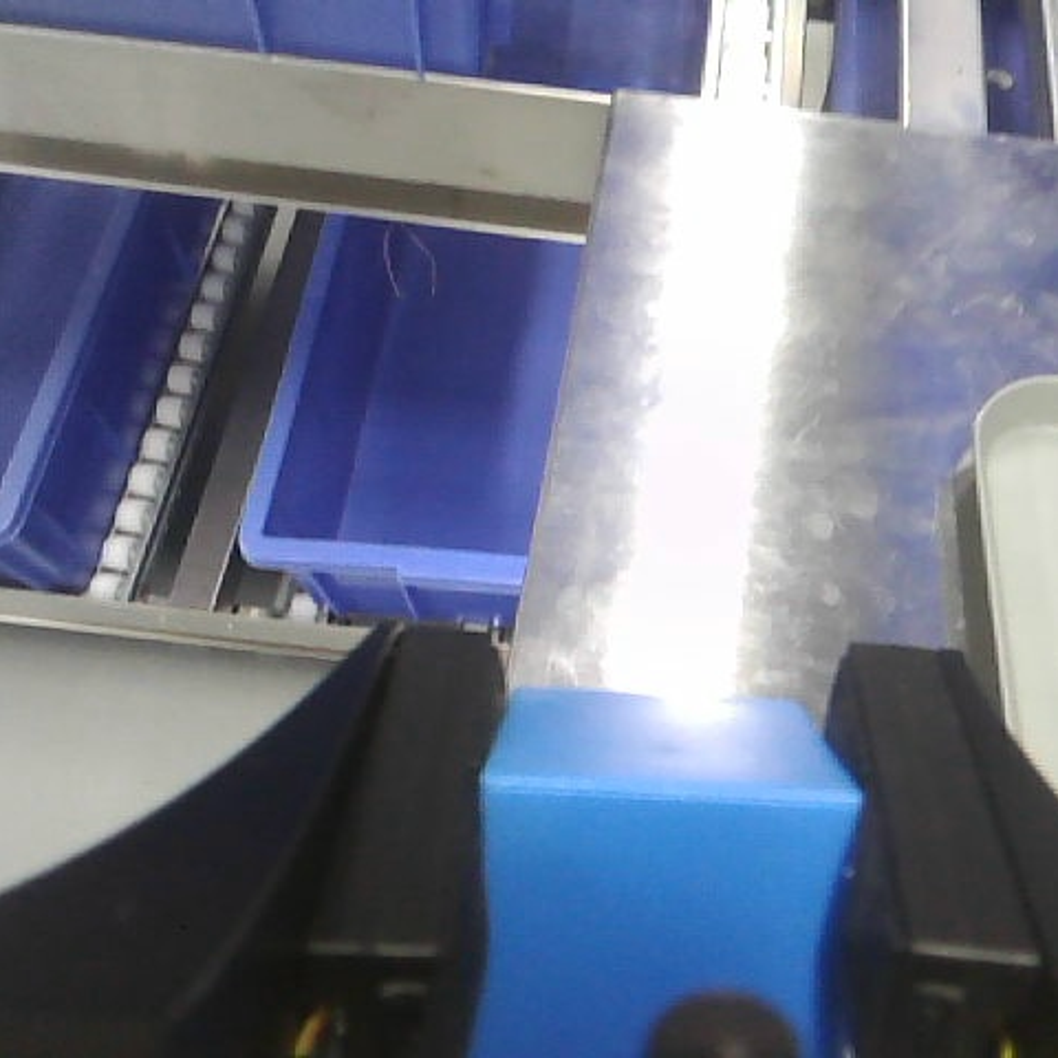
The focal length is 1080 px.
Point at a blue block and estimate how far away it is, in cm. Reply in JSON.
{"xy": [668, 838], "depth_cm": 9.1}
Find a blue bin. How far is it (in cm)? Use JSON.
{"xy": [36, 450], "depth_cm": 80.0}
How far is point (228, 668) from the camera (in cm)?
104.5
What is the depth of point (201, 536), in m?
0.95
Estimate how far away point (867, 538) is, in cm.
34.1
